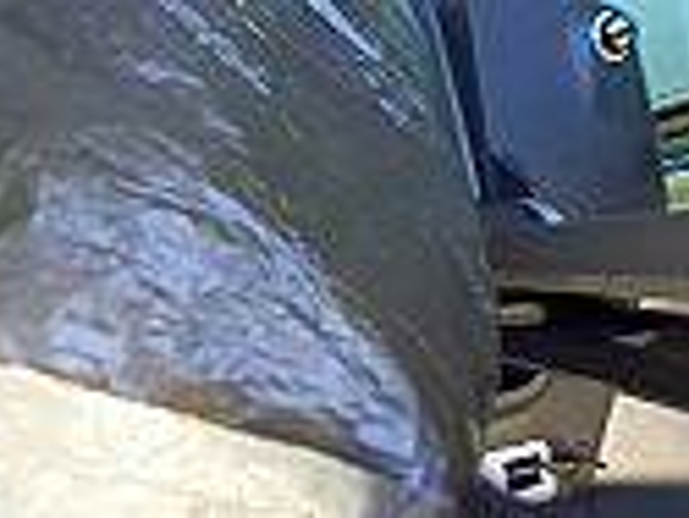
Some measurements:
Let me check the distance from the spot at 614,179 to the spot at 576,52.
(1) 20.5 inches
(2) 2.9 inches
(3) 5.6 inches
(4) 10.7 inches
(3)

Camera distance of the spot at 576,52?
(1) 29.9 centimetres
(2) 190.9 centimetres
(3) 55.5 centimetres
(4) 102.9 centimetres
(3)

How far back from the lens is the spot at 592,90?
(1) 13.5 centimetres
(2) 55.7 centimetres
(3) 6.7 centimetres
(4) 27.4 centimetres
(2)

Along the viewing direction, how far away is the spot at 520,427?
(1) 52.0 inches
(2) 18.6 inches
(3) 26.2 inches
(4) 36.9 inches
(2)

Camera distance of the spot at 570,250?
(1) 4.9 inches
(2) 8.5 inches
(2)

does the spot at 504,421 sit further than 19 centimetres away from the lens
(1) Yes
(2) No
(1)

